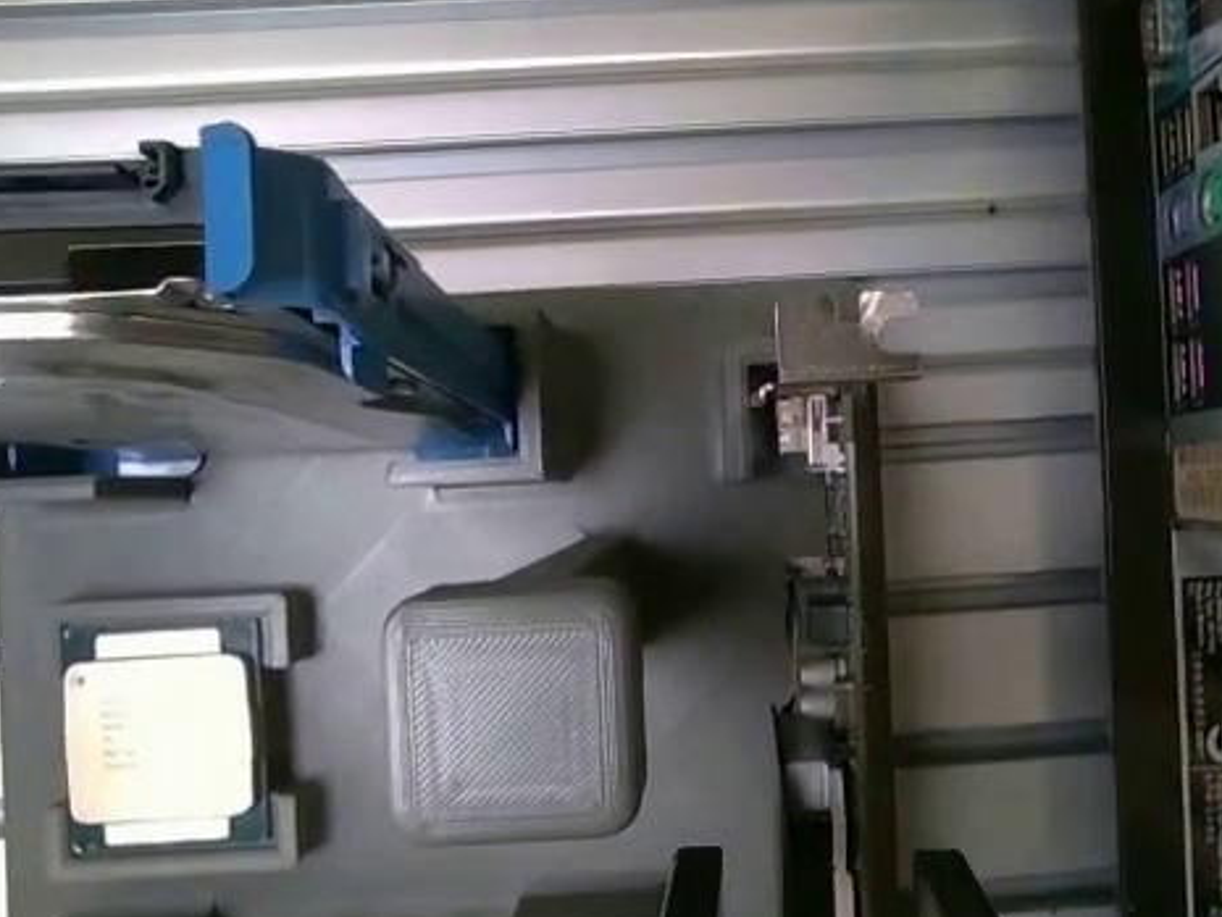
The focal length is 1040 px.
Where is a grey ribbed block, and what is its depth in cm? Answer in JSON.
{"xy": [513, 708], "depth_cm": 11.4}
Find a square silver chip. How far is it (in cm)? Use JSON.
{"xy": [158, 734], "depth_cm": 23.0}
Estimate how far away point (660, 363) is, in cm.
25.4
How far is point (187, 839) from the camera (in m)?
0.233
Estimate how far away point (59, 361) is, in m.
0.120
